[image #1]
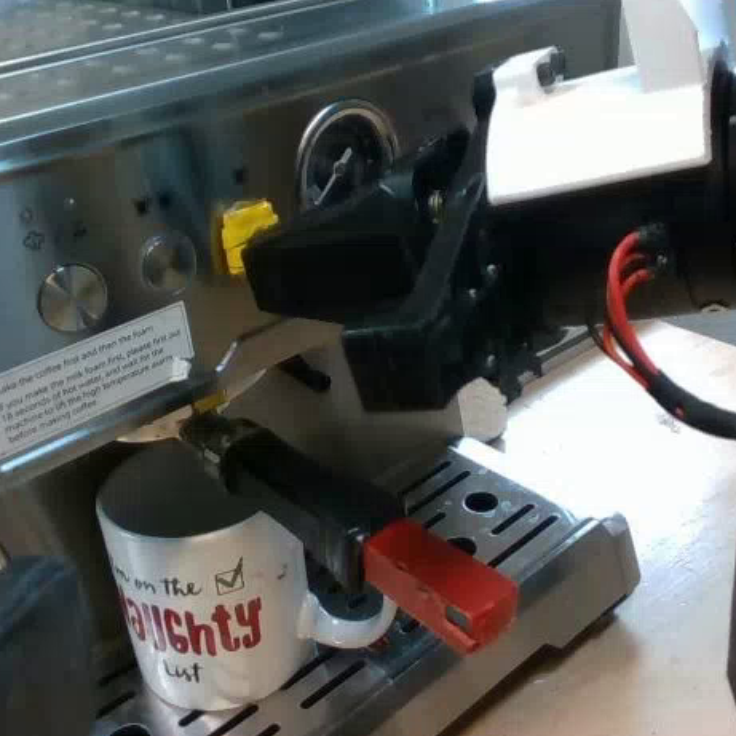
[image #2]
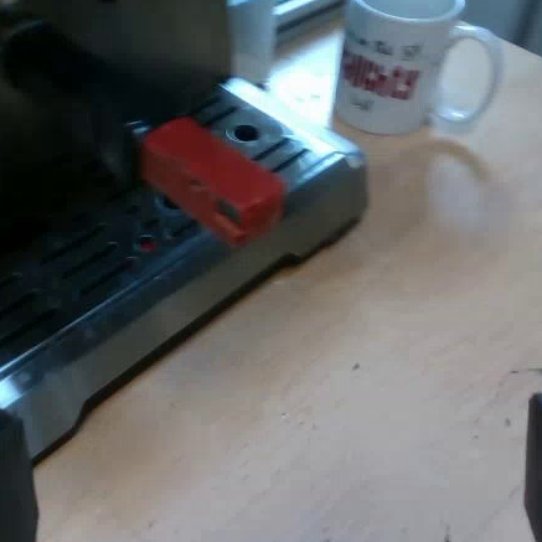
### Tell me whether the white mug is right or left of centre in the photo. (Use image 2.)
right

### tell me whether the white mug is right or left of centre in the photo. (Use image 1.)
left

